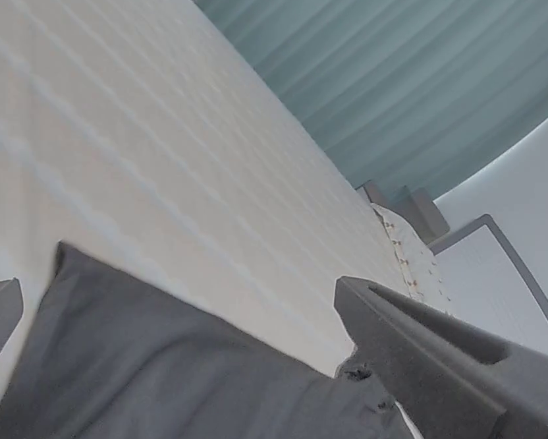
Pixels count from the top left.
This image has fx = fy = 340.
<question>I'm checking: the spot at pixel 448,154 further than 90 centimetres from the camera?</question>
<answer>yep</answer>
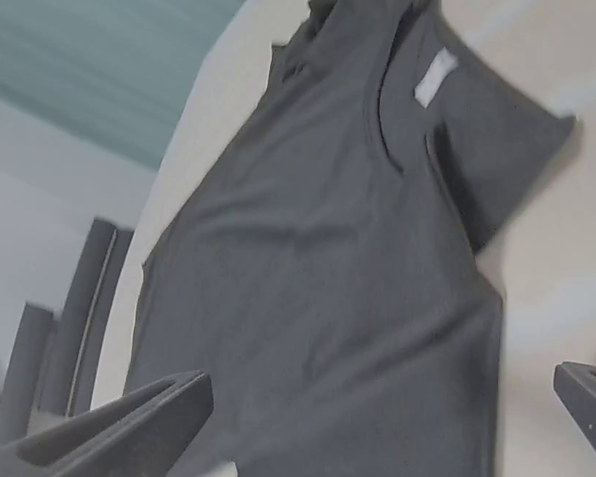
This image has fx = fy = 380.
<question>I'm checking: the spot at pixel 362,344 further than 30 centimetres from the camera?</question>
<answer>nope</answer>
